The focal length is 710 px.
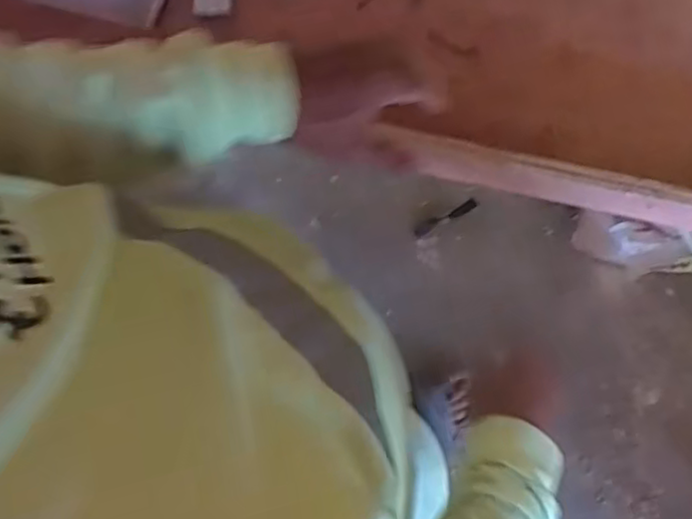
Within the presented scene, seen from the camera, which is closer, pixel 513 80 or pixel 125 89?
pixel 125 89

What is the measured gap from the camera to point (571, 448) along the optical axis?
130.3cm

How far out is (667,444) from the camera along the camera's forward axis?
1.278m

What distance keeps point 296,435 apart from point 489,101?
432 mm

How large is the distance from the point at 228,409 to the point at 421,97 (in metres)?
0.294

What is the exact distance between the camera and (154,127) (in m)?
0.472

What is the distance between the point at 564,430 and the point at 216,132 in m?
1.046

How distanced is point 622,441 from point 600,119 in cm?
86.2

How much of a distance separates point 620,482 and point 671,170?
0.864 metres

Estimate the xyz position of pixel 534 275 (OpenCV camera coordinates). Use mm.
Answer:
(375, 31, 1365)

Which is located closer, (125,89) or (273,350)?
(273,350)

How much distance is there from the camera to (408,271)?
1.428 metres

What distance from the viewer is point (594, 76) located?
0.643 meters

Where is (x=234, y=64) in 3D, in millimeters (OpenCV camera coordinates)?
(-70, -130, 492)

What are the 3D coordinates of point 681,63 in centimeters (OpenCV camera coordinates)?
(31.9, -18.8, 62.4)

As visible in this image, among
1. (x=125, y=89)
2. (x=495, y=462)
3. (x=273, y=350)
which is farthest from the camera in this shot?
(x=495, y=462)

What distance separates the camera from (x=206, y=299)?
14.69 inches

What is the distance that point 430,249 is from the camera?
1417 millimetres

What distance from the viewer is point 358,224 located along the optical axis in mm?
1430

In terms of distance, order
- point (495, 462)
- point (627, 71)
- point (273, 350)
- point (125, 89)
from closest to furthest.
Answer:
point (273, 350) < point (125, 89) < point (495, 462) < point (627, 71)

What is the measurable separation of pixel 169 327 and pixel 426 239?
43.33 inches

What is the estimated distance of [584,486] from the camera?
1293 mm
